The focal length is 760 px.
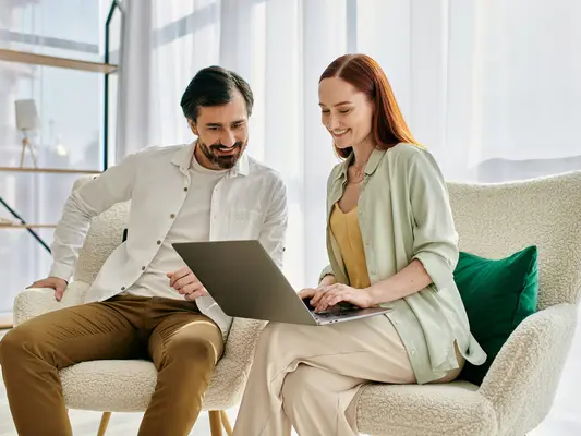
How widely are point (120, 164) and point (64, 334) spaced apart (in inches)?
23.5

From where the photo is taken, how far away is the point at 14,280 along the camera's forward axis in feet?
17.2

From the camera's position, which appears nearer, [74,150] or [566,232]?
[566,232]

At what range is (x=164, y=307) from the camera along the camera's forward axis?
6.41 feet

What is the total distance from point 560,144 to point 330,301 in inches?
38.3

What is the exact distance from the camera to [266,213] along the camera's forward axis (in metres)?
2.09

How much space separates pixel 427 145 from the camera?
2447 mm

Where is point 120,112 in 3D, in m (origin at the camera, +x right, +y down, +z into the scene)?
(-1.02, -0.63, 4.51)

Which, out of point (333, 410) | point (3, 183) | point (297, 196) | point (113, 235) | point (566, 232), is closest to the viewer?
point (333, 410)

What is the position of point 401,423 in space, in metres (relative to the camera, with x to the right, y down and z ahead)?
(0.21, 0.38, 1.41)

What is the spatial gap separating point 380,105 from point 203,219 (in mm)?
660

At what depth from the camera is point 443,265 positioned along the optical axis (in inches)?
61.1

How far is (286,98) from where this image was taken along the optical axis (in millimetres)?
3168

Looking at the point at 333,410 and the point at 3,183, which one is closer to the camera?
the point at 333,410

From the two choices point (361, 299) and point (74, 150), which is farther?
point (74, 150)

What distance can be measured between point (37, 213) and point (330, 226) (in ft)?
12.9

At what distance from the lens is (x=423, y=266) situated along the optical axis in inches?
61.2

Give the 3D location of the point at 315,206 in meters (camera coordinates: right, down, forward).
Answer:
(0.10, -0.05, 2.99)

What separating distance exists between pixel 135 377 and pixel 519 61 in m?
1.38

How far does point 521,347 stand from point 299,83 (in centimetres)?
187

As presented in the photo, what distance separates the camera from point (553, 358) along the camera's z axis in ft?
4.99

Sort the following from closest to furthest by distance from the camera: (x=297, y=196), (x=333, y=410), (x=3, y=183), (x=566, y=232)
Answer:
(x=333, y=410) < (x=566, y=232) < (x=297, y=196) < (x=3, y=183)

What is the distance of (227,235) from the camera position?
80.5 inches
